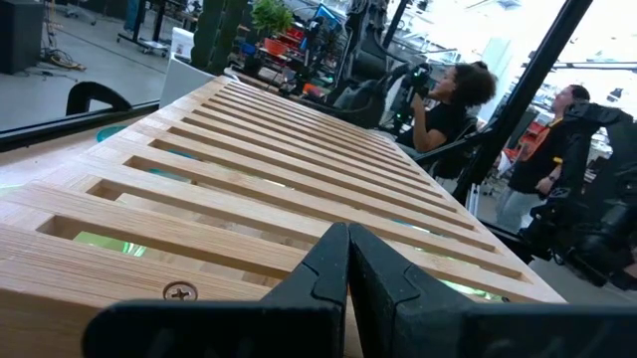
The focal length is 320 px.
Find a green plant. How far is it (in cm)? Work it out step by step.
Pixel: (273, 19)
Endpoints: (253, 17), (293, 17)
Size in the image = 293 − 253 = 40 px
Physical size ≈ 22.5 cm
Depth = focal length × physical size ÷ size in the image = 320 × 22.5 ÷ 40 = 180.0 cm
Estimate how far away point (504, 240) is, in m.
0.828
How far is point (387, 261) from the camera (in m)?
0.076
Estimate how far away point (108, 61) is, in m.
4.105
